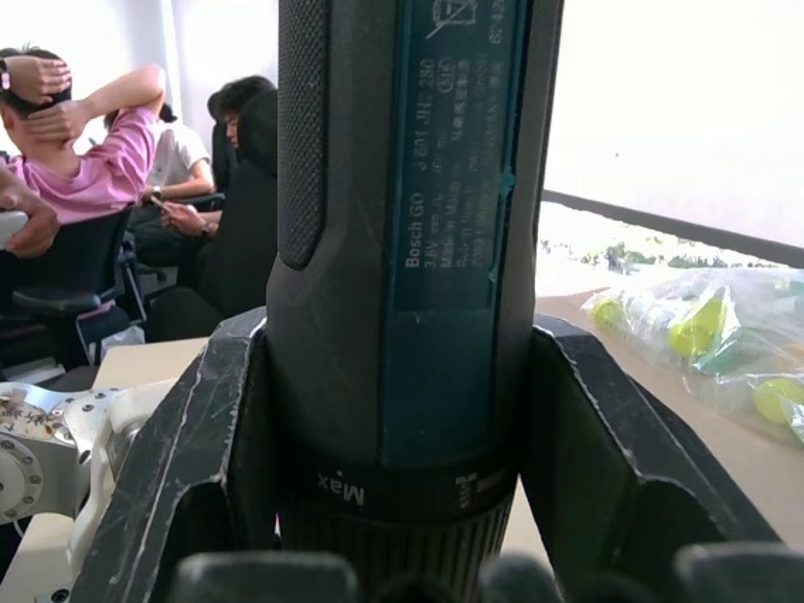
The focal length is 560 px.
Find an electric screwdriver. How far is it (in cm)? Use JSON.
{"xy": [418, 29], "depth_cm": 5.7}
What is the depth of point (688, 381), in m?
0.434
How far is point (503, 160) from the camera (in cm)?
6.2
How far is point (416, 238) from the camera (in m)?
0.062
